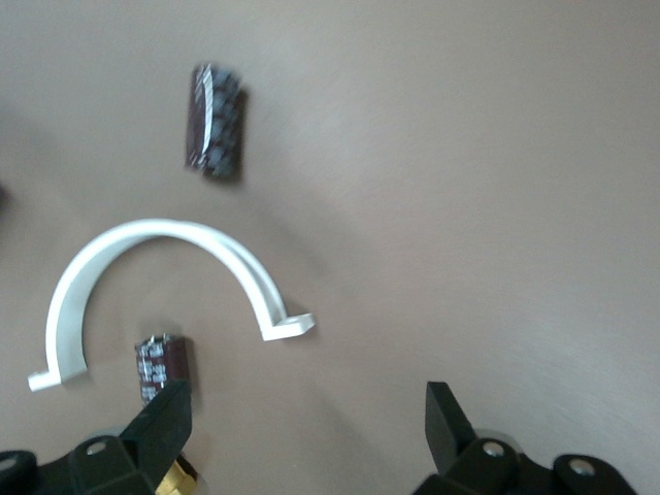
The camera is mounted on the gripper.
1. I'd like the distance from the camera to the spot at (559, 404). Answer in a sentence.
That's 9.5 in.
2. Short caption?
Robot gripper above scattered small parts
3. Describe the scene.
A white half-ring piece with small feet at its ends lies on a plain beige-grey surface, near two dark cylindrical parts with pale markings. The black gripper fingers reach in from the bottom edge, and a gold-coloured object is partly hidden behind the left one. Much of the right side of the surface is empty.
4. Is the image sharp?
No, it's slightly blurry
